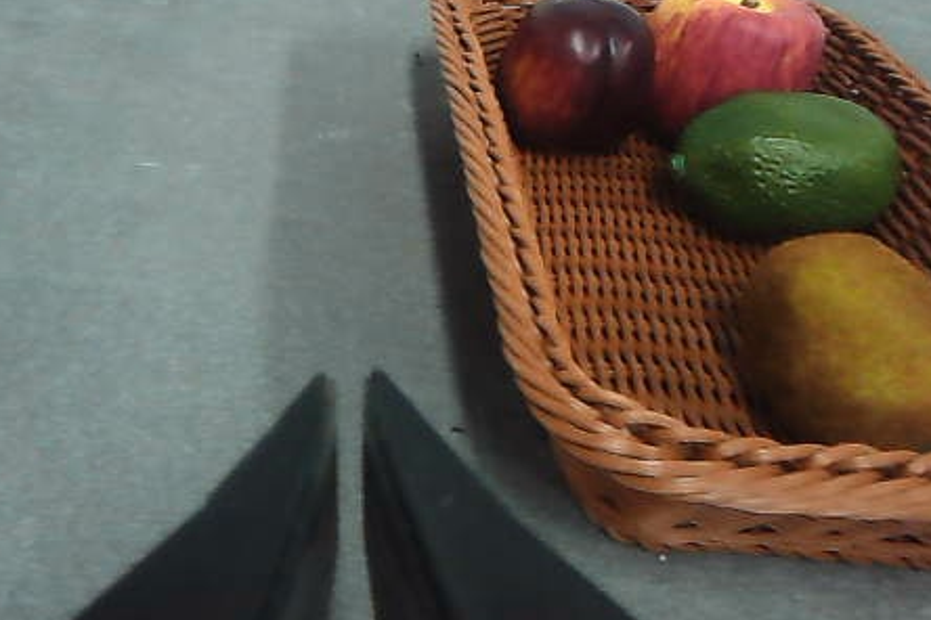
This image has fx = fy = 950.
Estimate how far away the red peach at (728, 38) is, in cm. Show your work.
True size ≈ 6.5 cm
Edge pixels: (655, 61), (815, 12)
Size in the image = √((815 - 655)² + (61 - 12)²) = 167 px
Depth = focal length · true size / size in the image = 950 · 6.5 / 167 = 37.0 cm
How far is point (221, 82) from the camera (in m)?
0.431
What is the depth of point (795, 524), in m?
0.234
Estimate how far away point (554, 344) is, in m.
0.218
